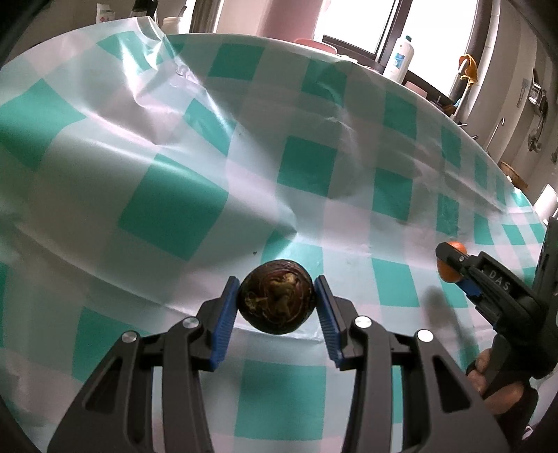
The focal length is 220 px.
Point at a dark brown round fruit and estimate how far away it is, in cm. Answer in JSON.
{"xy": [277, 298], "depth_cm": 10.4}
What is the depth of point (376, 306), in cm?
16.7
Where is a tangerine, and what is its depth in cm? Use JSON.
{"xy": [453, 268], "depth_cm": 15.6}
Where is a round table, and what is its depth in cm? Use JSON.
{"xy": [174, 157], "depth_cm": 11.8}
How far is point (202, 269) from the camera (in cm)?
14.3
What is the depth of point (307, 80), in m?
0.205
